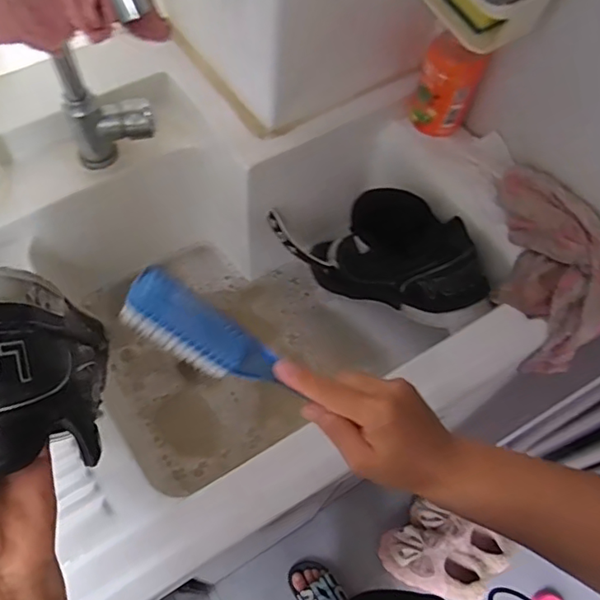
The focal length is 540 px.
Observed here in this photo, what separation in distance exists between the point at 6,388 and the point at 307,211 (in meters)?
0.506

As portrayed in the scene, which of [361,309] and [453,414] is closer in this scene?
[453,414]

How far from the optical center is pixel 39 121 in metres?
0.648

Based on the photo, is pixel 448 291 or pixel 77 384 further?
pixel 448 291

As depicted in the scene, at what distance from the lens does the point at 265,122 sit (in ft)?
2.098

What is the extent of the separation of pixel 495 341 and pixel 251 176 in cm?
32.5

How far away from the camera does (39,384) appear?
0.281m

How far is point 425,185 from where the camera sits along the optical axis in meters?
0.669

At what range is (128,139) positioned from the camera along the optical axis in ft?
2.146

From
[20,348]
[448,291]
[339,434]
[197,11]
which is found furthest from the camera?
[197,11]

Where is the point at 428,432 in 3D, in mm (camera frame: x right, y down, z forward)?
(93, 97, 392)

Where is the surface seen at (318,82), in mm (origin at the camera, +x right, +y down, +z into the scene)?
(19, -243, 631)

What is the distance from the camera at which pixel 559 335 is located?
1.836 ft

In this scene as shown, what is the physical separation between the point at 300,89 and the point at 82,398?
44.4 centimetres

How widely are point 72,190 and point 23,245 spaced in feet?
0.285

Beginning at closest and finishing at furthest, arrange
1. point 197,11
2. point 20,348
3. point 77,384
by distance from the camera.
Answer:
1. point 20,348
2. point 77,384
3. point 197,11

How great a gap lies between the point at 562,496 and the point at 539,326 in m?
0.227

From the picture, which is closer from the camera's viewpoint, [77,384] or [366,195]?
[77,384]

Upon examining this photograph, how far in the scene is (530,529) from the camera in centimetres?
37.1

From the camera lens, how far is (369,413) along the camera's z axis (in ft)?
1.219

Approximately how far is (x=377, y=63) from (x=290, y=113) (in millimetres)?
114

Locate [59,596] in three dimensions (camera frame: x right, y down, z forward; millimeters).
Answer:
(-134, 166, 280)

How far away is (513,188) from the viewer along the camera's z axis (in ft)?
2.035
